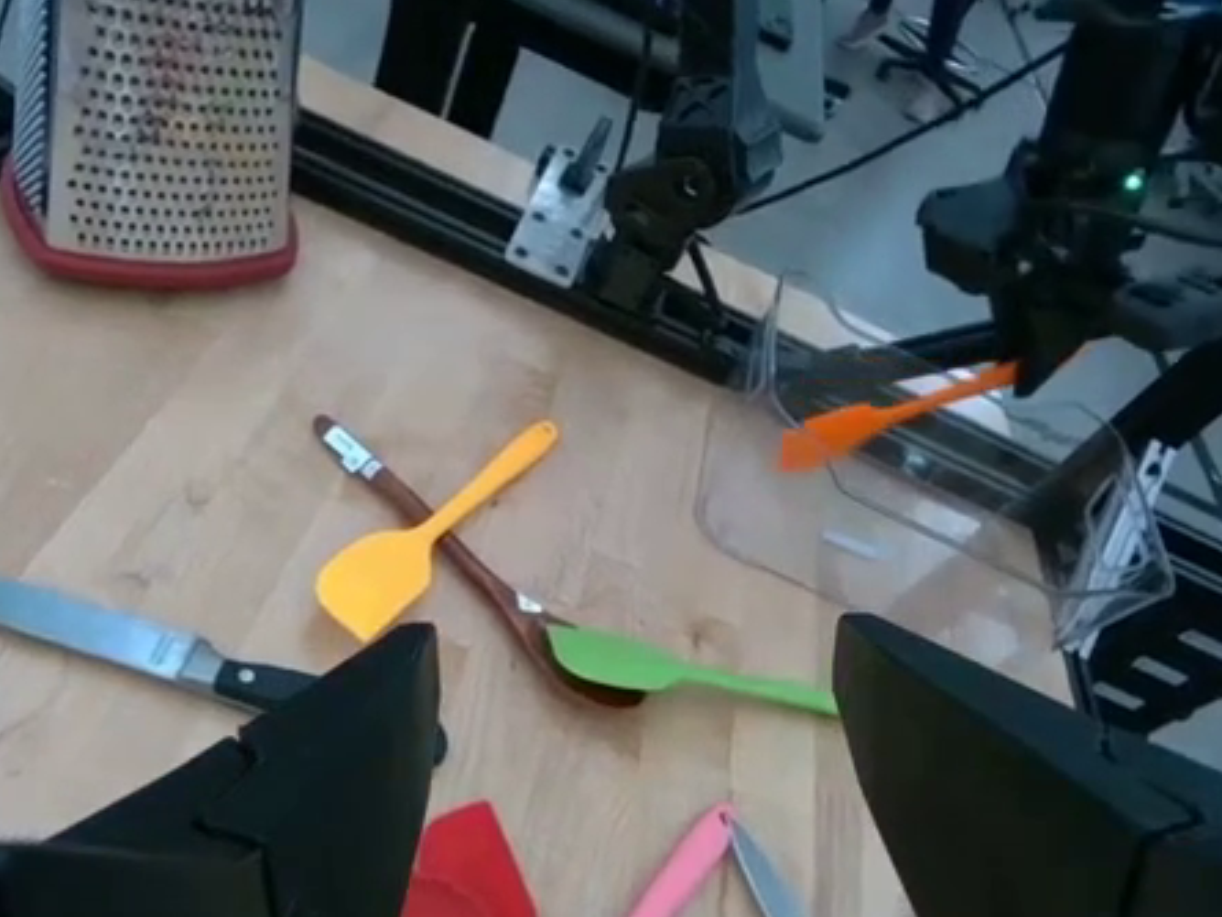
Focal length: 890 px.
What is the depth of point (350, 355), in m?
0.516
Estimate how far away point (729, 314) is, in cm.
65.3
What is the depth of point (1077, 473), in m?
0.616
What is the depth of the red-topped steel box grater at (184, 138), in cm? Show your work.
Actual span ≈ 13.5 cm
Edge pixels: (13, 135), (290, 141)
Span in pixels = √((290 − 13)² + (141 − 135)²) = 277 px
Depth = focal length × actual span ÷ span in pixels = 890 × 13.5 ÷ 277 = 43.4 cm
